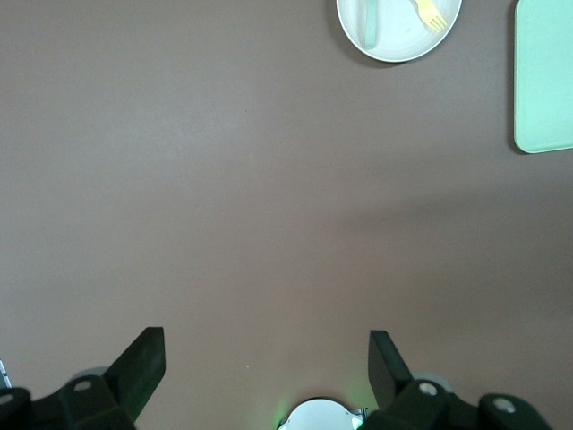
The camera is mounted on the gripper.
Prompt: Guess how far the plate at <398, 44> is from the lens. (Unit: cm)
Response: 58.2 cm

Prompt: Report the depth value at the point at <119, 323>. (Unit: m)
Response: 0.712 m

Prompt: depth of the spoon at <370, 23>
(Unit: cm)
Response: 57.2 cm

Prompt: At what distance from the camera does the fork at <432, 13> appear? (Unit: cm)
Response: 56.8 cm

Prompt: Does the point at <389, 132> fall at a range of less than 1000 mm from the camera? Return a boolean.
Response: true

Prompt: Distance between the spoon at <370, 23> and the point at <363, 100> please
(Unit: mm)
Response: 122 mm

